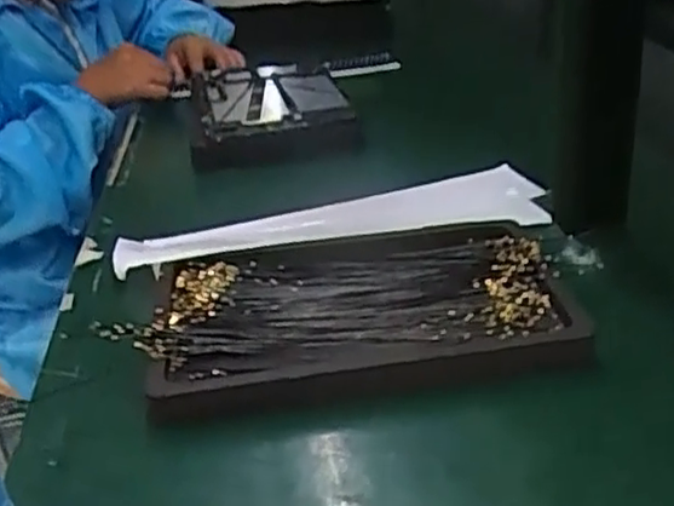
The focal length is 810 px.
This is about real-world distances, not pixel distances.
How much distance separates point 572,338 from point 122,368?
0.25 metres

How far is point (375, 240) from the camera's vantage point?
554mm

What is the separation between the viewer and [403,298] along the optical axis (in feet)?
1.62

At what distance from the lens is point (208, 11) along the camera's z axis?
1.07 m

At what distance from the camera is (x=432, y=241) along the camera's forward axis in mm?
555

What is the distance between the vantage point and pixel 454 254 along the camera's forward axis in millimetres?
522

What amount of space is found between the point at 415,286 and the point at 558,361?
0.11 metres

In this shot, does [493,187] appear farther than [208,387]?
Yes

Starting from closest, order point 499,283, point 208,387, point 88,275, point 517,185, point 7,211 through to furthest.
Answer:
1. point 208,387
2. point 499,283
3. point 88,275
4. point 517,185
5. point 7,211

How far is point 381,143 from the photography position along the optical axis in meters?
0.78

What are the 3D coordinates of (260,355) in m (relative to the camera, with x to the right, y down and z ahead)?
(-0.043, 0.058, 0.460)

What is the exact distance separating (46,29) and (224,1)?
0.668 feet

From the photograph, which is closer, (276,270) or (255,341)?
(255,341)

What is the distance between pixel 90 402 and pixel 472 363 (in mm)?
206

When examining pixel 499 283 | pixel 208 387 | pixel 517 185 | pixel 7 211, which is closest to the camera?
pixel 208 387

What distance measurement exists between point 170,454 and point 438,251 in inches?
8.59

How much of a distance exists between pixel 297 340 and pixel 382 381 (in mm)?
66

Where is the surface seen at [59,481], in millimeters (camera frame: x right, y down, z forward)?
(-136, 113, 407)

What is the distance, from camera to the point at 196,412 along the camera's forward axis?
16.75 inches

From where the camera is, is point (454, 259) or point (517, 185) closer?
point (454, 259)

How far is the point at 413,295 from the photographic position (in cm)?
49.4

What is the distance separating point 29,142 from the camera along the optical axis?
0.88 meters

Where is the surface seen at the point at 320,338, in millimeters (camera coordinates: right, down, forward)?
(-10, 50, 474)
